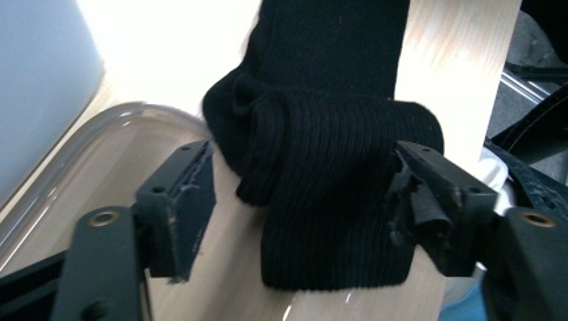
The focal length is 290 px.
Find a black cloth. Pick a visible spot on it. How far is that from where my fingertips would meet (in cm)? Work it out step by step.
Where the fingertips would meet: pixel (308, 179), depth ~ 11.4 cm
Black cloth: pixel (306, 118), depth ~ 11.1 cm
Ahead = object depth - fingertip depth = 11.1 - 11.4 = -0.3 cm
Right of the fingertips ~ -0.1 cm
Down from the fingertips ~ -2.4 cm
Distance = sqrt(ahead**2 + right**2 + down**2) = sqrt((-0.3)**2 + (-0.1)**2 + (-2.4)**2) = 2.4 cm
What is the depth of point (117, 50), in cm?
14.7
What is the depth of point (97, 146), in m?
0.133
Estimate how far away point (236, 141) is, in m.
0.132
